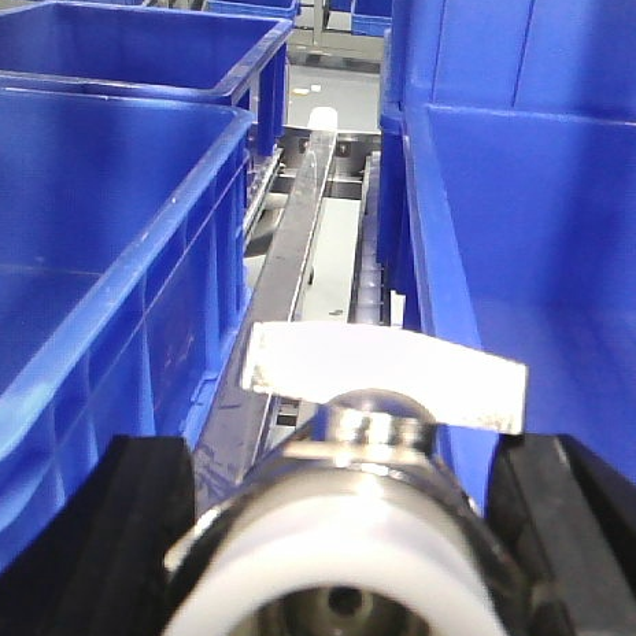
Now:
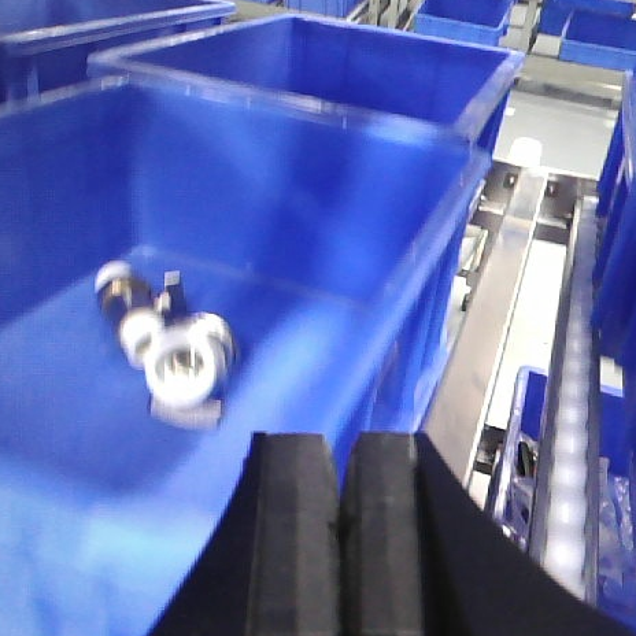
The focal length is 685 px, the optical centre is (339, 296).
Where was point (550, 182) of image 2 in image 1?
[340, 142]
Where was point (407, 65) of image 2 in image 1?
[182, 42]
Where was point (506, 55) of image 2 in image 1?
[275, 23]
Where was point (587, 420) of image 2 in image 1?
hidden
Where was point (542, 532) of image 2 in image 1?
hidden
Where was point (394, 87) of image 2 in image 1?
[173, 65]
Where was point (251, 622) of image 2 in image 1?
on the gripper
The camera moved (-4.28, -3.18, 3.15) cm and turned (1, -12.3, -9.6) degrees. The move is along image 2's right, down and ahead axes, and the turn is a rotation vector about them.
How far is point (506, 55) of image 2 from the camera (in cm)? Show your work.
Match in image 1: (275, 23)
Lens distortion: small
Without the rotation = (275, 23) rotated by (-1, 12.3, 9.6) degrees = (468, 40)
Parallax in x = 468 - 506 = -38 px
Pixels from centre = 468 - 339 = 129 px
Depth = (focal length · move right - pixels from centre · move ahead) / parallax = (685 · (-4.28) - 129 · 3.15) / (-38) = (-2931.8 - 406.35) / (-38) = -3338.15 / (-38) = 87.8 cm
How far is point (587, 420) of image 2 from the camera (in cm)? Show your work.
Match in image 1: hidden, so can't triangulate
Depth ≈ 55.0 cm
